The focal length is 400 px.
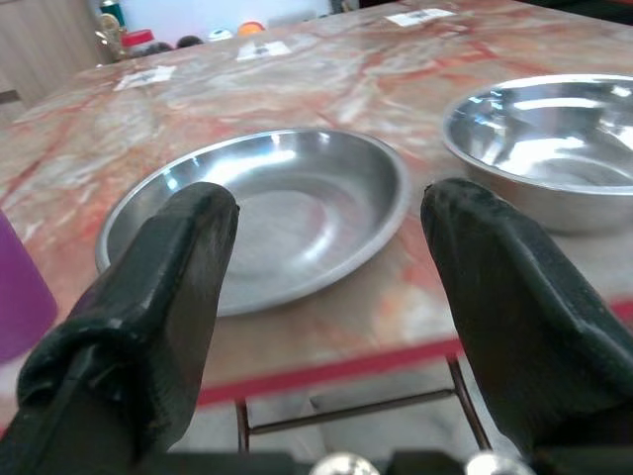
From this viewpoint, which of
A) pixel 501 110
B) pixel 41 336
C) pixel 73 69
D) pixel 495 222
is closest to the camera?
pixel 495 222

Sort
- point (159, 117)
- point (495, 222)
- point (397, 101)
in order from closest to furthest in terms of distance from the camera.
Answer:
1. point (495, 222)
2. point (397, 101)
3. point (159, 117)

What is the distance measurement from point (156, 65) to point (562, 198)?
80.3cm

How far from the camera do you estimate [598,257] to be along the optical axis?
198 millimetres

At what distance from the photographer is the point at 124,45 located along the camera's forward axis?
120.3 cm

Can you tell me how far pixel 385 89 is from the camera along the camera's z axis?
447mm

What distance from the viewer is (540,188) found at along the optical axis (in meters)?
0.184

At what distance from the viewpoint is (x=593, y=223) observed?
194 mm

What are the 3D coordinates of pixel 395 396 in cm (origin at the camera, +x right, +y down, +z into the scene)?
(19.1, 38.1, 92.3)

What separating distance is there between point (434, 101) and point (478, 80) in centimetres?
6.8

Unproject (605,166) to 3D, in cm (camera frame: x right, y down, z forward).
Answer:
(17.8, -3.9, 24.1)

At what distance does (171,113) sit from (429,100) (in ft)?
1.063

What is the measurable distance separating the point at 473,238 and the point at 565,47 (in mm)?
514

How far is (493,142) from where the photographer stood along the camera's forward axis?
260mm

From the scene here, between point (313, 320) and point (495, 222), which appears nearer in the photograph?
point (495, 222)

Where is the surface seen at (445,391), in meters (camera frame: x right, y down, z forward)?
(0.263, 0.315, 0.786)

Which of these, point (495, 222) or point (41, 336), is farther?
point (41, 336)

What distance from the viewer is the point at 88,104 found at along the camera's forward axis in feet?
2.111

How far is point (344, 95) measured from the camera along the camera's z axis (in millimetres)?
456

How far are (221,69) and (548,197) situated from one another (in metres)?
0.606

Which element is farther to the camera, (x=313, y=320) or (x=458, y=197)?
(x=313, y=320)

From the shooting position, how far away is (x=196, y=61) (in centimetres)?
74.9
